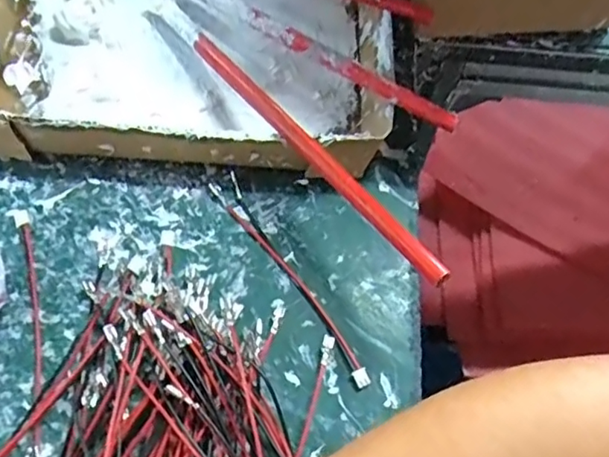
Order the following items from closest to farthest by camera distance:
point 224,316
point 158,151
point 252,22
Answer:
point 224,316 → point 158,151 → point 252,22

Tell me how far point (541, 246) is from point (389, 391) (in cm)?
62.6

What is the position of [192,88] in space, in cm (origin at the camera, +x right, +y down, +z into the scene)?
(-6.8, -8.5, 35.7)

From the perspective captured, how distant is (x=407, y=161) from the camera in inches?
13.57

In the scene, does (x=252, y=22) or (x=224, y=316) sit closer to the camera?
(x=224, y=316)

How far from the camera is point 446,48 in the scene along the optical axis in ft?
1.32

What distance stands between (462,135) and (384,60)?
1.824 feet

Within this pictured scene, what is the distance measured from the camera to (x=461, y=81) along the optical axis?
0.44 metres

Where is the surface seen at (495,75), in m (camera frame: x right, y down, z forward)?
(0.137, -0.110, 0.420)

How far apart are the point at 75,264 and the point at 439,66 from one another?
28.5 cm

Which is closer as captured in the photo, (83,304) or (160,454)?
(160,454)

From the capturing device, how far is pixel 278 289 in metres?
0.31

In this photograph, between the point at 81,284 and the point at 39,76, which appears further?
the point at 39,76

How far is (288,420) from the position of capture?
0.914 ft

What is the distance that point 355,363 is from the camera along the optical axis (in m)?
0.29

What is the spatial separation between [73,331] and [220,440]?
0.309ft

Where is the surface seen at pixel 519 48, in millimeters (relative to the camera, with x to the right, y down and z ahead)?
(145, -122, 395)

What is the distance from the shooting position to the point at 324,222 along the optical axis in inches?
12.83

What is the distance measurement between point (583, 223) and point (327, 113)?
636mm

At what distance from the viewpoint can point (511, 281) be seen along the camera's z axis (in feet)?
2.69

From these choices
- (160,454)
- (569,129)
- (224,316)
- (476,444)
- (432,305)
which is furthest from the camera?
(569,129)

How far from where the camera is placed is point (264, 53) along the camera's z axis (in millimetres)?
372

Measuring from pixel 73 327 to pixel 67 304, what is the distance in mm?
13
